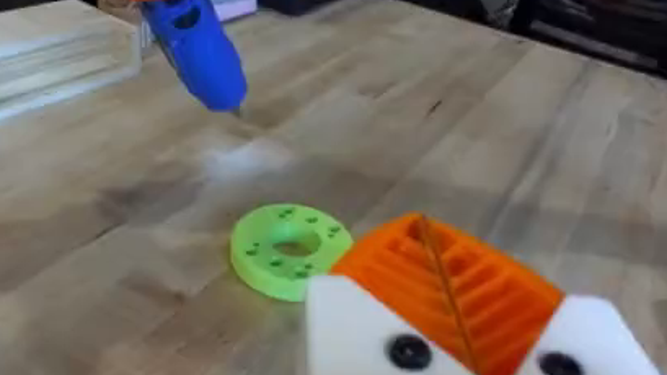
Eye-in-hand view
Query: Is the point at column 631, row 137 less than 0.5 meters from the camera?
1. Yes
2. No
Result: 2
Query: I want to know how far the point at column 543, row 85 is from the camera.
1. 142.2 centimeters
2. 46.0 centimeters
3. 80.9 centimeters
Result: 3
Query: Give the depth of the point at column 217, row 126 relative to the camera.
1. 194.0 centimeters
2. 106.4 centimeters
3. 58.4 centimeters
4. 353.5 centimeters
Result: 3
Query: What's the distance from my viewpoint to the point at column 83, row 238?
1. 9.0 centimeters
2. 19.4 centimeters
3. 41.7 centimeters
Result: 3
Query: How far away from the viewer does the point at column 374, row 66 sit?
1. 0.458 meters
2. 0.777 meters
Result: 2
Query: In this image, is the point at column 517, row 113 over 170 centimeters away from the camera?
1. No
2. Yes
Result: 1
